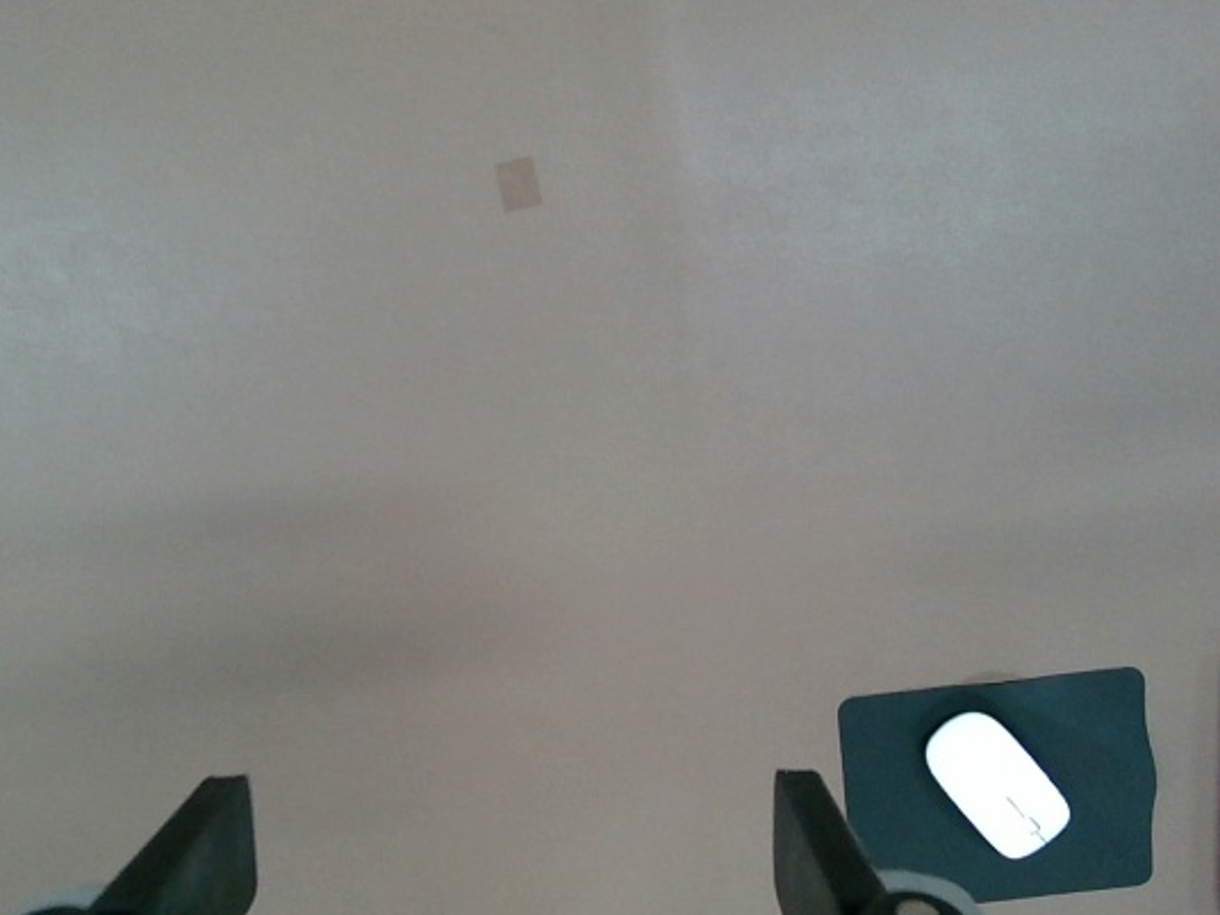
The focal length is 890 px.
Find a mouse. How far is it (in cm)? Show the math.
Position in the image: (1000, 784)
Edges: (961, 812), (1029, 755)
Size in the image = √((1029 − 961)² + (812 − 755)²) = 89 px
True size ≈ 5.8 cm
Depth = focal length × true size ÷ size in the image = 890 × 5.8 ÷ 89 = 58.0 cm
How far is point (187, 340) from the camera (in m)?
0.555
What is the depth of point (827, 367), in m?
0.555
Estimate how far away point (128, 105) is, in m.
0.533
